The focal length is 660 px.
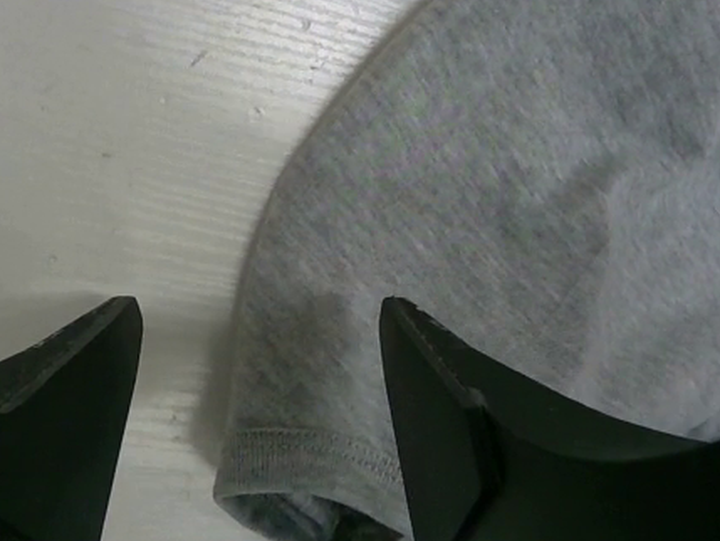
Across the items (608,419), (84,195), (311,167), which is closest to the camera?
(608,419)

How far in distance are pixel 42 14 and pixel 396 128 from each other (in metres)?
0.09

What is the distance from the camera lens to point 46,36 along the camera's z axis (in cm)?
13.6

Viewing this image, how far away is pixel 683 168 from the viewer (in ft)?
0.63

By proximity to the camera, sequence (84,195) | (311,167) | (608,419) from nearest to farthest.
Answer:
(608,419), (84,195), (311,167)

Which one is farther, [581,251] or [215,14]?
[581,251]

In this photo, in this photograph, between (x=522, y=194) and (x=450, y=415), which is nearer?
(x=450, y=415)

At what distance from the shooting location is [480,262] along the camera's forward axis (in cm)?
18.6

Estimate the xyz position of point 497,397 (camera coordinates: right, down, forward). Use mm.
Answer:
(18, 16, 89)

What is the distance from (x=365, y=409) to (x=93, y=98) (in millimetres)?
102

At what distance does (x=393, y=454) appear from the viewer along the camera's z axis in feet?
0.56

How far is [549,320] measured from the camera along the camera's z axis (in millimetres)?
187

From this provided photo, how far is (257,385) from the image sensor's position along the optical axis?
16.2 cm

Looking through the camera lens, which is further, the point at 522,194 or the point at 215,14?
the point at 522,194

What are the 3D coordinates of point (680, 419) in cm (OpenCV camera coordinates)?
(10.8, 5.0, 23.9)

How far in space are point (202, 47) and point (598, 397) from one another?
15.2 cm

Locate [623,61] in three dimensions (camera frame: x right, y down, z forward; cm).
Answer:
(6.8, -5.5, 17.7)

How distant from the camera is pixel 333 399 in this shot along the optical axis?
16.7 cm

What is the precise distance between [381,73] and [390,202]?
3.4 cm

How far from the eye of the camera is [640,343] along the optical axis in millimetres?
216

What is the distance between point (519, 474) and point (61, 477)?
0.07 meters

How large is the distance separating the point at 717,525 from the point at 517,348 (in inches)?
5.70

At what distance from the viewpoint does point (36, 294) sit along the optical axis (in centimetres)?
14.6
